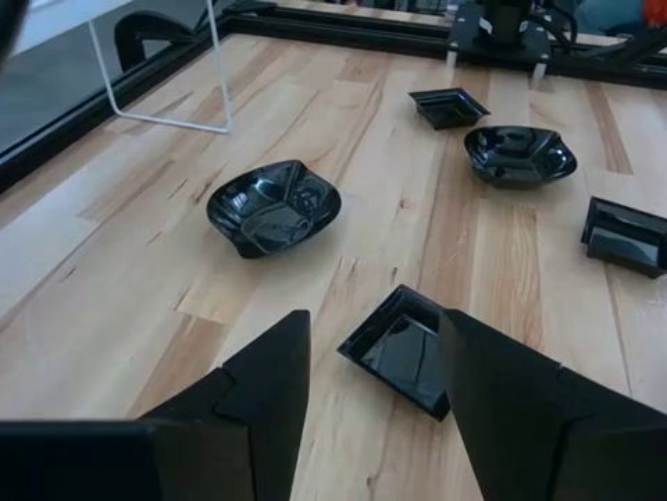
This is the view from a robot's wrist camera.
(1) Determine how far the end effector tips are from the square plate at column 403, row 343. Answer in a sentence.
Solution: The gap between the jaw tips and the square plate at column 403, row 343 is about 14.5 cm.
